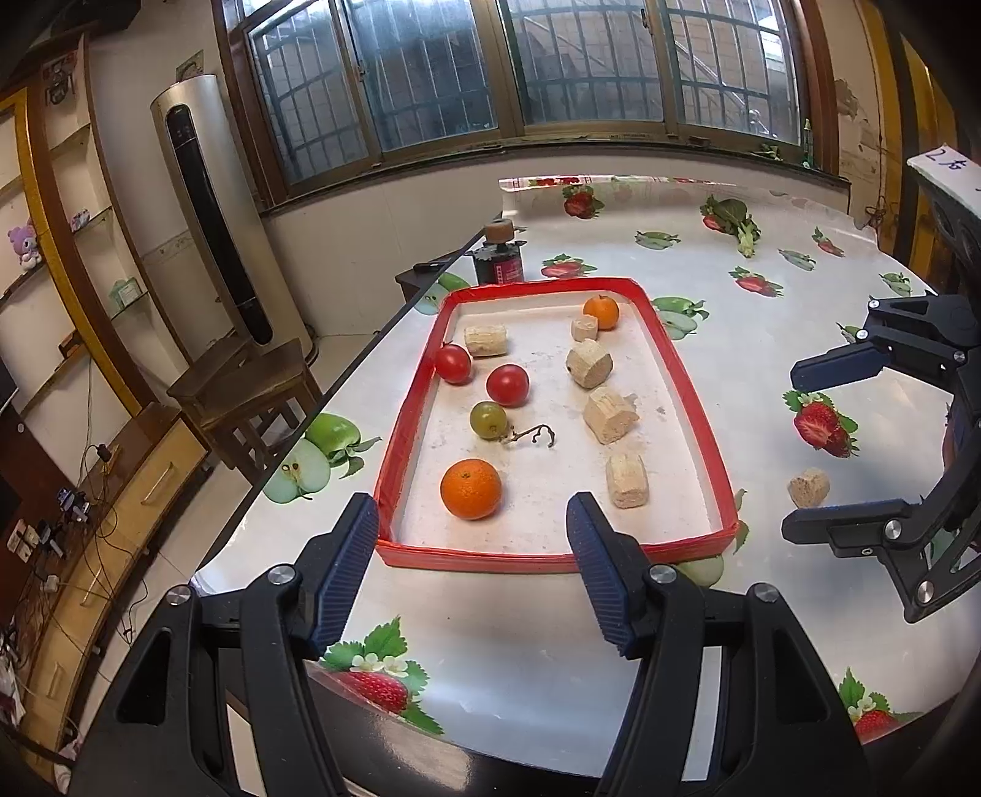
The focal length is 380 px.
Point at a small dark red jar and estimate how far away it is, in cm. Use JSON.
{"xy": [500, 261], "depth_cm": 41.1}
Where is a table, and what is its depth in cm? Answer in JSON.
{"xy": [528, 638], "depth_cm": 16.3}
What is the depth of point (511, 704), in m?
0.137
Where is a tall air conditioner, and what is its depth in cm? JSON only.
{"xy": [209, 209], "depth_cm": 125.5}
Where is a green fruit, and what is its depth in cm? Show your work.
Position in the image: (489, 419)
Endpoints: (489, 401), (489, 441)
Size in the image = 441 - 401 = 40 px
Real size: about 2.8 cm
Distance from the camera = focal length * real size / size in the image = 380 * 2.8 / 40 = 26.6 cm
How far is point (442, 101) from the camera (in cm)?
129.2
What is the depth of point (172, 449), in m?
1.237
